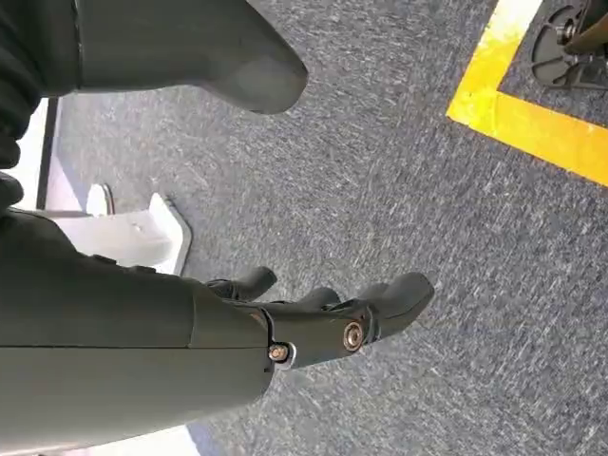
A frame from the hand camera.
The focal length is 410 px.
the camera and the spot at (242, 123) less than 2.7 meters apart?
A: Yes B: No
A
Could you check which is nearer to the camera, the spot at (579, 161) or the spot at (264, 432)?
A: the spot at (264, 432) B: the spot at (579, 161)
B
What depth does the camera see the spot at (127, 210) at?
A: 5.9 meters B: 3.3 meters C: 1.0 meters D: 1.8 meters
D
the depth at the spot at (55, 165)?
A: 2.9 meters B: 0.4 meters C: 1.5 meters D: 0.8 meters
A
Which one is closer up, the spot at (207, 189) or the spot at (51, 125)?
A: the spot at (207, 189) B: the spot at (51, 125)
A
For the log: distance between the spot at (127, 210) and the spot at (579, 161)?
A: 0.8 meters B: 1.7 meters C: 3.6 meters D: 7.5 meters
B
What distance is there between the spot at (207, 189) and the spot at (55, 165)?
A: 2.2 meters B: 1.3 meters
A
